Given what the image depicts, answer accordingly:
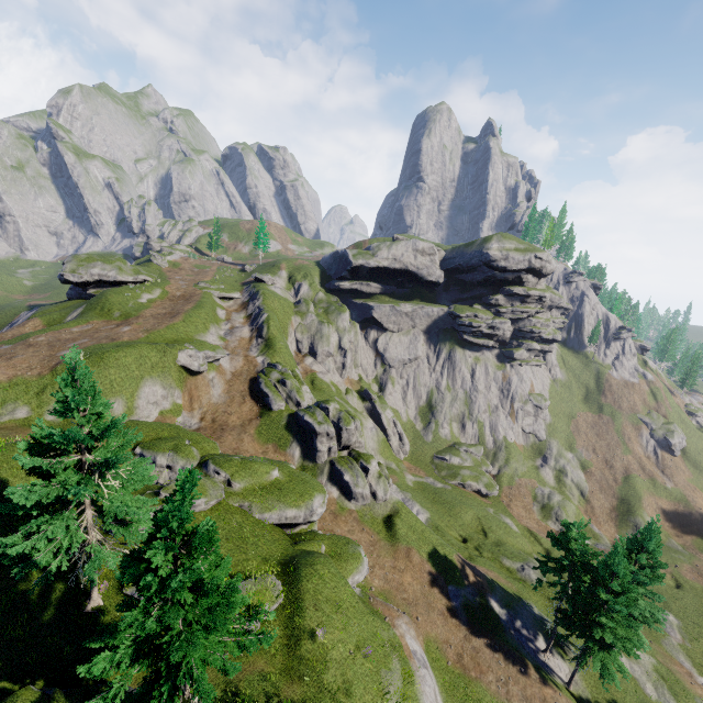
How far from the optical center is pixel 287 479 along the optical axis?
2728cm

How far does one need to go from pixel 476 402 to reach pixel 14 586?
6770 centimetres

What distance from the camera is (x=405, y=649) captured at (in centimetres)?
2081

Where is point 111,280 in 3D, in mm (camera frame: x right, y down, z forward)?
(-39838, -11760, 58344)

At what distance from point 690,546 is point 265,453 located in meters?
71.5

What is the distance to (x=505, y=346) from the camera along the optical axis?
255ft

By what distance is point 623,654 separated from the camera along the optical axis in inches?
1377

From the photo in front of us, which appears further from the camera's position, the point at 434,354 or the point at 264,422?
the point at 434,354

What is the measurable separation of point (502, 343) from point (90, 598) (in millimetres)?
74736

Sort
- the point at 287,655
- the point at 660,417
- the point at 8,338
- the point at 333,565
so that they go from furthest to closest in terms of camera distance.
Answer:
the point at 660,417 → the point at 8,338 → the point at 333,565 → the point at 287,655

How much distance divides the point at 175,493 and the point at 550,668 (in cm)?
3663

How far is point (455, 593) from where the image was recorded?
31.4 m

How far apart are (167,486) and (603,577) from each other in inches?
1245

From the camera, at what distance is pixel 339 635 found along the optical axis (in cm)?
1742

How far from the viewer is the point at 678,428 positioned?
244 ft

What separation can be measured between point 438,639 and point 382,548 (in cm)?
787

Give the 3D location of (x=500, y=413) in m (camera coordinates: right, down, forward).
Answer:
(29.98, 12.50, 70.81)

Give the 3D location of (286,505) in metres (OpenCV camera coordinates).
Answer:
(-4.68, 11.05, 25.16)

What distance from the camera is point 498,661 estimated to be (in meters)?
27.3

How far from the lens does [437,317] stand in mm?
73562

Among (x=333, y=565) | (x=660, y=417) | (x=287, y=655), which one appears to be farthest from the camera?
(x=660, y=417)

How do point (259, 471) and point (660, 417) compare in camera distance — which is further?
point (660, 417)

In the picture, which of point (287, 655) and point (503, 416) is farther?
point (503, 416)
